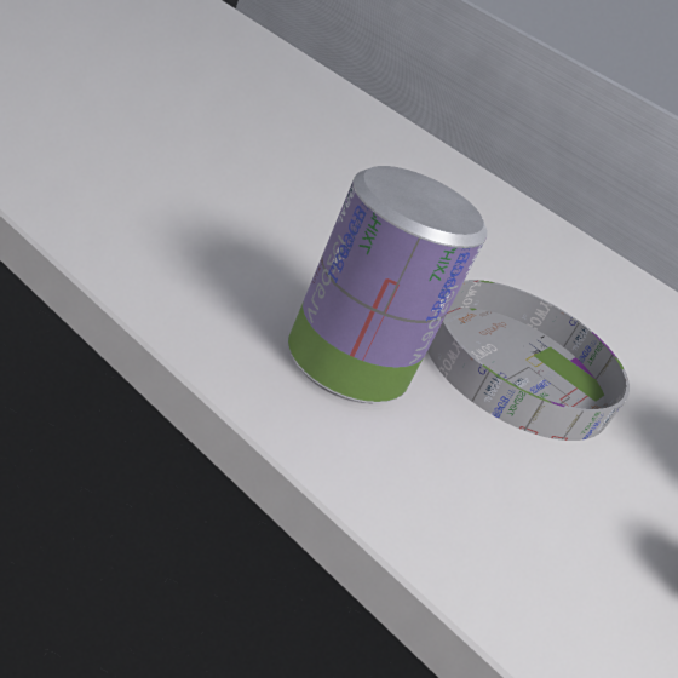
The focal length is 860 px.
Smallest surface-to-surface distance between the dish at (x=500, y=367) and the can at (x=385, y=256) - 2.7 cm
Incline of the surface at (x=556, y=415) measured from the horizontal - 89 degrees
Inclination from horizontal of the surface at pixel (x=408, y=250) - 90 degrees
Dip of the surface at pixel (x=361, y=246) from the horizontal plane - 90 degrees
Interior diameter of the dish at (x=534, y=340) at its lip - 12.9 cm
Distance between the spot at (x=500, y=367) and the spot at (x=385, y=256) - 16.8 cm
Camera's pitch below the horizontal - 31 degrees
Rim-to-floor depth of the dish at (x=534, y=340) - 2.2 cm
